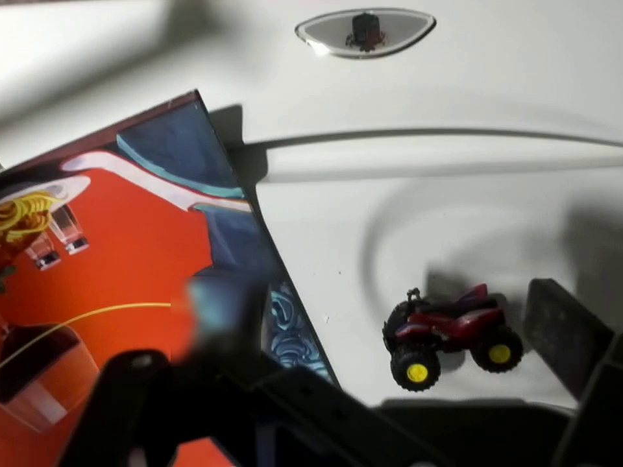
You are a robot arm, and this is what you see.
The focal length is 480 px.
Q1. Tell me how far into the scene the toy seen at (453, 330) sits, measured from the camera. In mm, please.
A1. approximately 325 mm

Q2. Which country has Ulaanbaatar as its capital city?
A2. Mongolia

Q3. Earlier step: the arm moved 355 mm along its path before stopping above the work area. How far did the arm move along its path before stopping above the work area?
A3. The arm moved 355 mm.

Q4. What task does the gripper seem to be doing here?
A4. It seems to be reaching to pick up the toy quad bike.

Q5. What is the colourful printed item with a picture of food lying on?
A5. A white surface

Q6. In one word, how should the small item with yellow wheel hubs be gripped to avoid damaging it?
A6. Gently

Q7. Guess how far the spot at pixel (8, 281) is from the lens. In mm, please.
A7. approximately 298 mm

